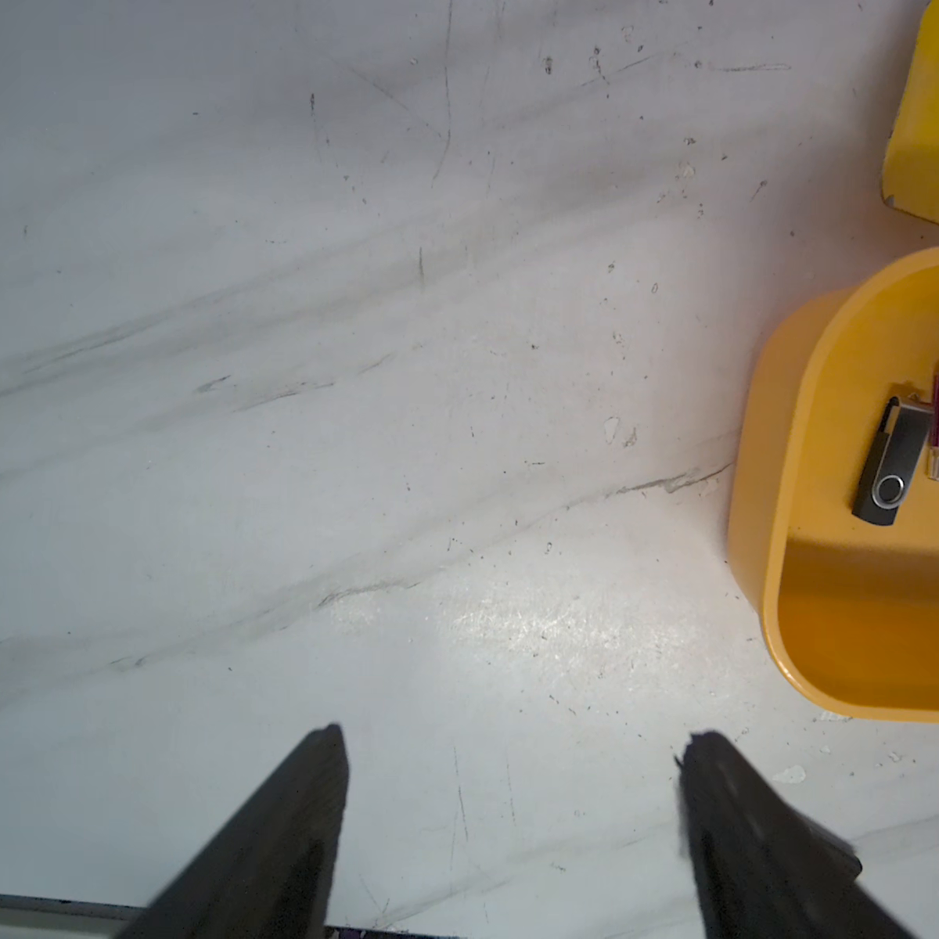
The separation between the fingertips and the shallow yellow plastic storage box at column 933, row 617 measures 0.27 meters.
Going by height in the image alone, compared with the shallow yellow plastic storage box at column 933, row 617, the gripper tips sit lower.
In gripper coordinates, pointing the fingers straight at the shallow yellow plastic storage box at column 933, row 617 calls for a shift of 0.21 meters right and 0.10 meters down.
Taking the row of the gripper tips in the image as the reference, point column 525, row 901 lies below it.
